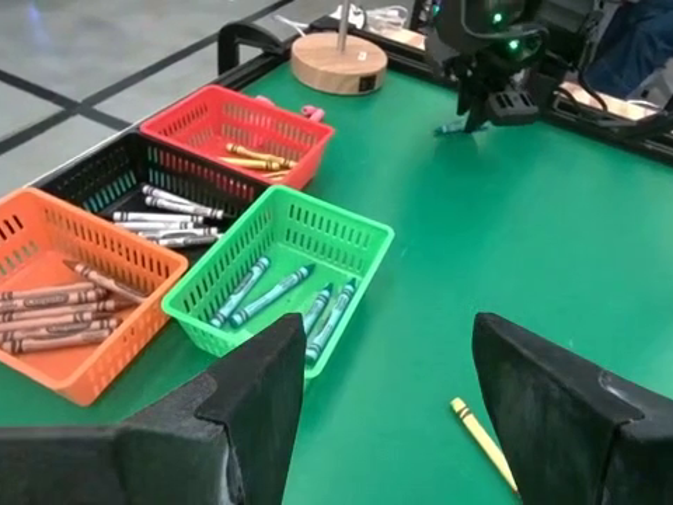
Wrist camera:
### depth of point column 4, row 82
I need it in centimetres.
Approx. 194 centimetres

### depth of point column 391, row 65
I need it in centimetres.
Approx. 72 centimetres

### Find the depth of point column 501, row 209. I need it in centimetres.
Approx. 51 centimetres

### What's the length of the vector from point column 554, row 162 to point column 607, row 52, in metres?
Approx. 1.45 metres

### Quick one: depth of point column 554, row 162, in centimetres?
Approx. 59 centimetres

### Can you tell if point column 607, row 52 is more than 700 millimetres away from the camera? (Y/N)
Y

